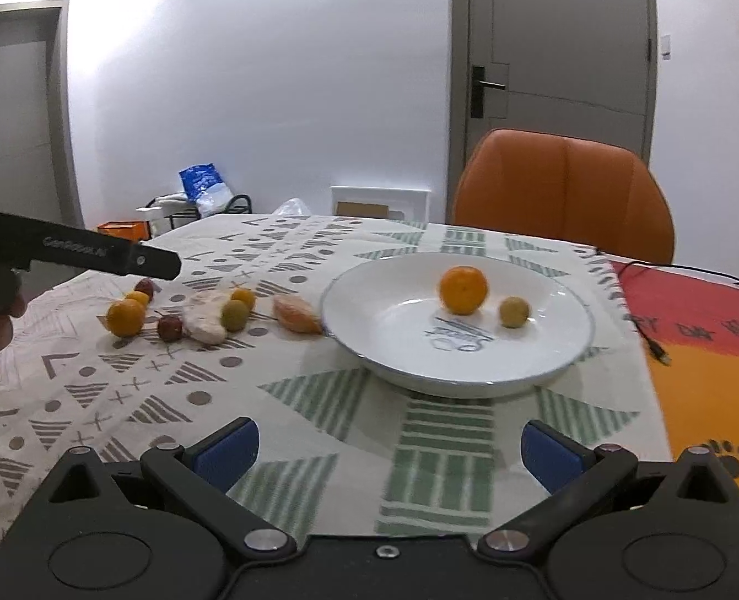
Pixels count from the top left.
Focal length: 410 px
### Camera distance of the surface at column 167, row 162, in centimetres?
210.9cm

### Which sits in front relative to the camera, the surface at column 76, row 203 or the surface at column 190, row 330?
the surface at column 190, row 330

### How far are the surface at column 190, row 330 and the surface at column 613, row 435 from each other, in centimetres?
32.6cm

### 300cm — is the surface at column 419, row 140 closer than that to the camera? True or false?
true

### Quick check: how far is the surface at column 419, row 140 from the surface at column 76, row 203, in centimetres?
226.3cm

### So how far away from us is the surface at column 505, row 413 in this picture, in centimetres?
24.4cm

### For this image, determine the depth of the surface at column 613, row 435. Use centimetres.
21.3cm

